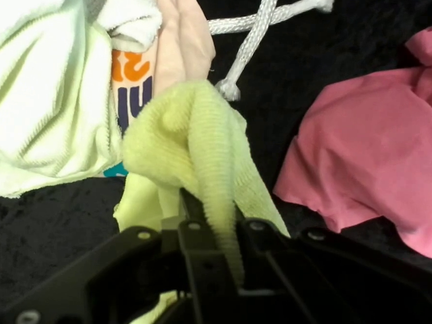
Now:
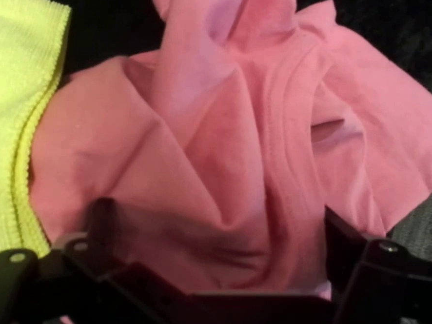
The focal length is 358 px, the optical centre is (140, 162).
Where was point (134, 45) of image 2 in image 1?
[376, 62]
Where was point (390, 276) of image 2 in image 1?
on the gripper
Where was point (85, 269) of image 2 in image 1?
on the gripper
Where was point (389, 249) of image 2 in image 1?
on the gripper
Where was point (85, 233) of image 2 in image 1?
on the gripper
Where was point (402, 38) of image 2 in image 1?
out of view
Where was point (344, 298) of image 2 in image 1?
on the gripper
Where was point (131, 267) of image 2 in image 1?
on the gripper
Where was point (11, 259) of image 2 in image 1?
on the gripper
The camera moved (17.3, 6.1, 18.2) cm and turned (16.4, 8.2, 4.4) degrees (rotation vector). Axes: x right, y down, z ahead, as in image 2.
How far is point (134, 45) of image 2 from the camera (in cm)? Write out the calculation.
Same point in image 1: (376, 62)
Lens distortion: small
With the camera's turn undone = (376, 62) rotated by (-16.4, -8.2, -4.4) degrees = (297, 157)
Shift in x = 297 - 134 = 163 px
Pixels from centre = 297 - 140 = 157 px
Depth = (focal length × move right - pixels from centre × move ahead) / shift = (358 × 17.3 - 157 × 18.2) / 163 = (6193.4 - 2857.4) / 163 = 3336 / 163 = 20.5 cm
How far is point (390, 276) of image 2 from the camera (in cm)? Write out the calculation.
Same point in image 1: it moves with the camera, so can't triangulate
Depth ≈ 9.3 cm
